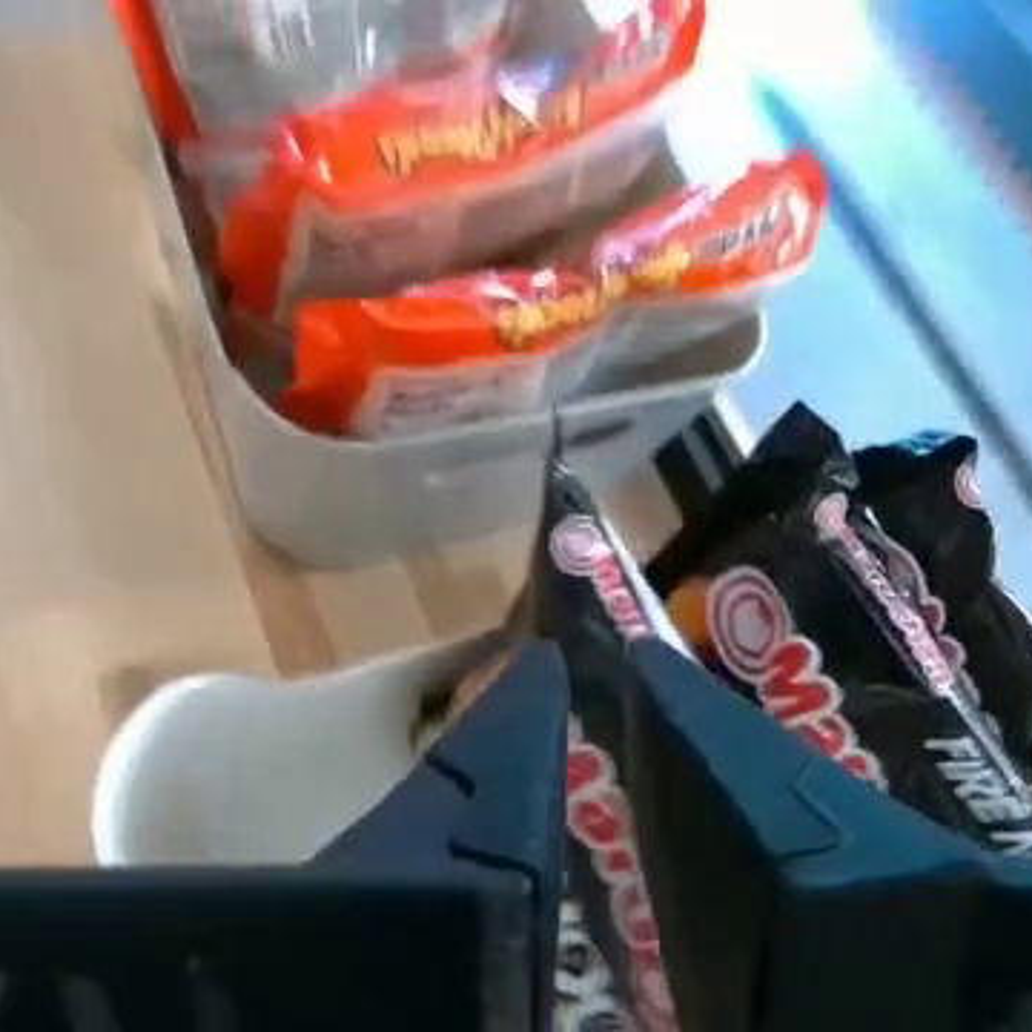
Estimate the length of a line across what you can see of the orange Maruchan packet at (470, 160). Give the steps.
Real size ~ 11.7 cm
Opposite edges: (221, 241), (666, 98)
Size in pixels = sqrt((666 - 221)**2 + (241 - 98)**2) = 467 px
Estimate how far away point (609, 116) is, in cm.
22.7
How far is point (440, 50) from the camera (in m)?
0.282
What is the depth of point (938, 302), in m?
1.790
